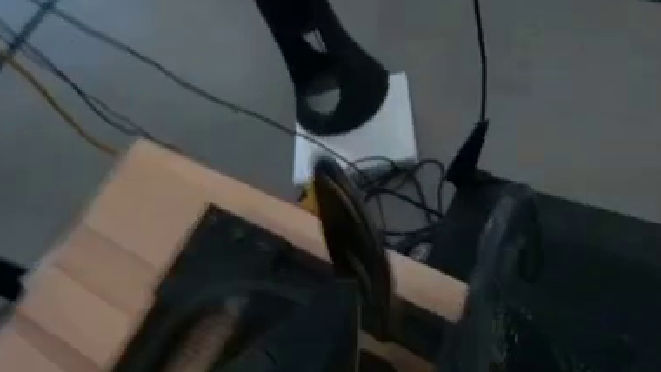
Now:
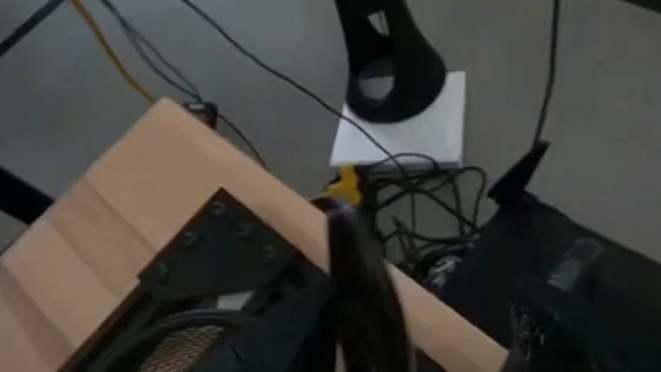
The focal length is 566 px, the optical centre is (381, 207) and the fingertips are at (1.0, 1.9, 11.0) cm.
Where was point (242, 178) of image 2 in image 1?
[227, 194]
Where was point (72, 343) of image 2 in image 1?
[100, 365]
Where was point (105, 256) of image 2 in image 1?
[114, 284]
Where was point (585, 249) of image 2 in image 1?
[516, 188]
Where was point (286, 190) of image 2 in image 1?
[267, 197]
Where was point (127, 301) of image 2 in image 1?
[146, 315]
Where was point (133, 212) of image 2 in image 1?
[132, 242]
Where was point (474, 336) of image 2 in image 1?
[441, 279]
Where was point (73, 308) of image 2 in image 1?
[95, 335]
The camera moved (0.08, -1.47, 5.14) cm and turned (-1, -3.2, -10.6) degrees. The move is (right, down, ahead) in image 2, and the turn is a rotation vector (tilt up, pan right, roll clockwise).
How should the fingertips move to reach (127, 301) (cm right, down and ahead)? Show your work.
Match in image 1: (146, 315)
Lens distortion: small
Corrected for the turn = (146, 315) rotated by (1, 3.2, 10.6) degrees = (168, 262)
Shift in x = 168 - 127 = 41 px
Pixels from centre = 168 - 381 = -213 px
Depth = (focal length · move right - pixels from centre · move ahead) / shift = (566 · 0.08 - (-213) · 5.14) / 41 = (45.28 - (-1094.82)) / 41 = 1140.1 / 41 = 27.8 cm
Right of the camera = (x - centre x) · depth / focal length = (127 - 381) · 27.8 / 566 = -12.5 cm
Down from the camera = (y - centre y) · depth / focal length = (301 - 207) · 27.8 / 566 = 4.6 cm
Offset = (right, down, depth) - fingertips = (-12.5, 4.6, 27.8) - (1.0, 1.9, 11.0) = (-13.5, 2.7, 16.8) cm
Would the fingertips close on that exact spot? no
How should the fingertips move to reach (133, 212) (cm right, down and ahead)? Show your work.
Match in image 1: (132, 242)
Lens distortion: small
Corrected for the turn = (132, 242) rotated by (1, 3.2, 10.6) degrees = (168, 189)
Shift in x = 168 - 133 = 35 px
Pixels from centre = 168 - 381 = -213 px
Depth = (focal length · move right - pixels from centre · move ahead) / shift = (566 · 0.08 - (-213) · 5.14) / 35 = (45.28 - (-1094.82)) / 35 = 1140.1 / 35 = 32.6 cm
Right of the camera = (x - centre x) · depth / focal length = (133 - 381) · 32.6 / 566 = -14.3 cm
Down from the camera = (y - centre y) · depth / focal length = (212 - 207) · 32.6 / 566 = 0.3 cm
Offset = (right, down, depth) - fingertips = (-14.3, 0.3, 32.6) - (1.0, 1.9, 11.0) = (-15.3, -1.6, 21.6) cm
Would the fingertips close on that exact spot? no
